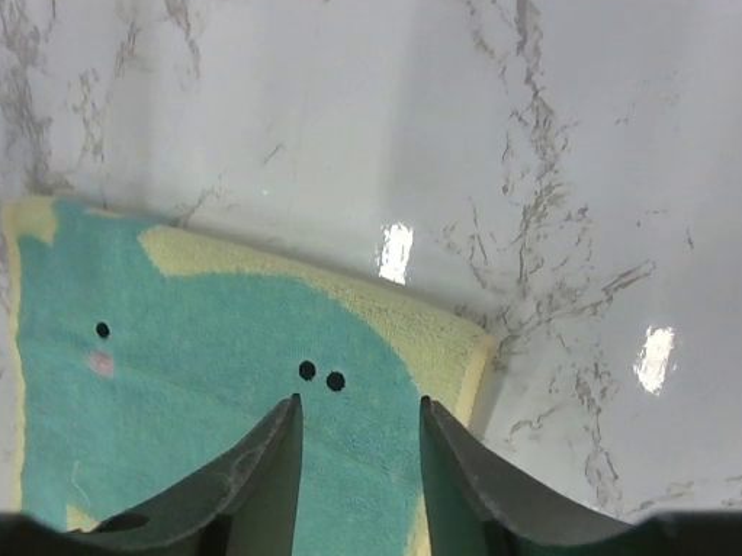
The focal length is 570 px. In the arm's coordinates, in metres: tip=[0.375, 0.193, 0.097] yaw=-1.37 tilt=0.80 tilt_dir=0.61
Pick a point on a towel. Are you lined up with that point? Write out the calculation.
Towel: at (160, 336)
Spot straight below the gripper: (428, 367)
Offset right in the picture ≈ -0.136 m
Offset up in the picture ≈ 0.003 m
Picture right, in the arm's axes = (cos(yaw), sin(yaw)) = (cos(-1.37), sin(-1.37)) = (0.199, -0.980)
Picture up, in the arm's axes = (-sin(yaw), cos(yaw)) = (0.980, 0.199)
Move = offset right × picture right + offset up × picture up = -0.136 × (0.199, -0.980) + 0.003 × (0.980, 0.199) = (-0.024, 0.134) m
Target = tip + move = (0.375, 0.193) + (-0.024, 0.134) = (0.351, 0.327) m
Length of the move = √((-0.024)² + 0.134²) = 0.136 m
Lined up (within 0.02 m)? 0.136 ≥ 0.02, so no
